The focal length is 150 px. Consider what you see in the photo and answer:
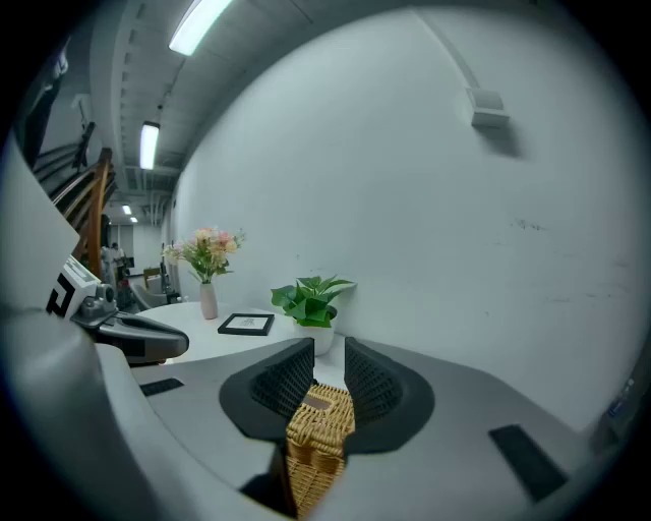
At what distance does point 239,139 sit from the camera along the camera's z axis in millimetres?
643

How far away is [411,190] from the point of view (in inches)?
12.01

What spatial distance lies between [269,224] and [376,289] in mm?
436

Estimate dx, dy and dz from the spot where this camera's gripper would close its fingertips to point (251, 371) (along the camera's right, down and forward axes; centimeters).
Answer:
(-2.4, -1.0, -5.8)

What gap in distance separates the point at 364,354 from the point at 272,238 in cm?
53.1

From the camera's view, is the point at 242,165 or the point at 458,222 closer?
the point at 458,222

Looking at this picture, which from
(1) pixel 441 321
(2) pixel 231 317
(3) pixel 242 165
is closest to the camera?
(1) pixel 441 321

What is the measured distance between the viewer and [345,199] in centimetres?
38.6

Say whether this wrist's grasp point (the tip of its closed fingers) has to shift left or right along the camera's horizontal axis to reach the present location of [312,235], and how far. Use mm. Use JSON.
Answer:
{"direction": "left", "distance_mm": 45}

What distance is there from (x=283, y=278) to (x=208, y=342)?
30.8 cm

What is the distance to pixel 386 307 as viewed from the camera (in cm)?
35.7

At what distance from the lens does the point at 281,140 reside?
483 mm

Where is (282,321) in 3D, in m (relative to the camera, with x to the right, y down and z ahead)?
(-0.163, 0.198, 0.494)

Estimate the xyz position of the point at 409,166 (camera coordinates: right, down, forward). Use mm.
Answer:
(183, -223, 299)

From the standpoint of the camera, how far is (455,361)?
0.895 feet

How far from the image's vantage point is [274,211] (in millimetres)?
523

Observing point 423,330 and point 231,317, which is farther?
point 231,317

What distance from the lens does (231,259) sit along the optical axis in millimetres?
706

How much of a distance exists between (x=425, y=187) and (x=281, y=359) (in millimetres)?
387

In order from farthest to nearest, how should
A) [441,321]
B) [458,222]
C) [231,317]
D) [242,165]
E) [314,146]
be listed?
[242,165], [231,317], [314,146], [441,321], [458,222]

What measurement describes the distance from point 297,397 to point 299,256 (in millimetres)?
428

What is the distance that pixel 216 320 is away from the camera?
1.482 ft

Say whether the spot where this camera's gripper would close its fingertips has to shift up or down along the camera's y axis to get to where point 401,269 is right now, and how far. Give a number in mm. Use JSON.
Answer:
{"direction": "up", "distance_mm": 39}

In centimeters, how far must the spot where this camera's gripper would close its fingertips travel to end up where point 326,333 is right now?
23.6

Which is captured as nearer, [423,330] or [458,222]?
[458,222]

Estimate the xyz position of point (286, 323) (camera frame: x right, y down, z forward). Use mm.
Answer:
(-146, 200, 483)

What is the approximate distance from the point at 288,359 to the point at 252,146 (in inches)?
33.79
